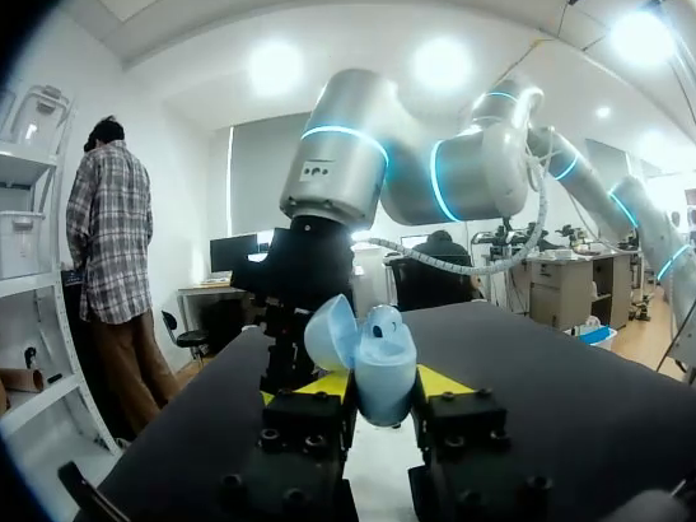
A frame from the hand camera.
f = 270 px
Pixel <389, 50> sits one hundred sixty-seven centimetres from the camera.
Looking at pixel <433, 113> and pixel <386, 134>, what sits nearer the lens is pixel <386, 134>.
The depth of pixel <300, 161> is twenty-three centimetres.
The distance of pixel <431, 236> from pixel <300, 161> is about one hundred sixty-seven centimetres.
